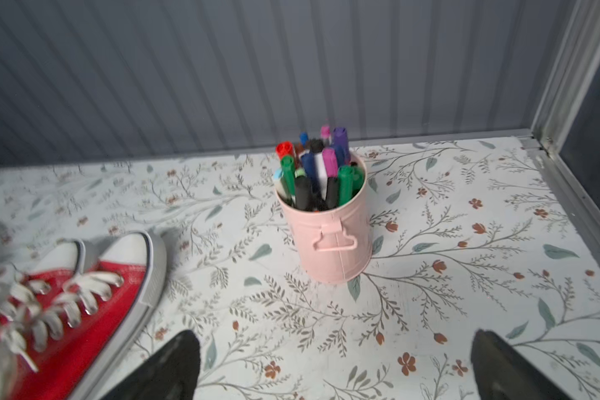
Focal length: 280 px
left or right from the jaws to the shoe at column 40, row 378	left
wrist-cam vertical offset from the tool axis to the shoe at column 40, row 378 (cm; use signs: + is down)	+19
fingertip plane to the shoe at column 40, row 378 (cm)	10
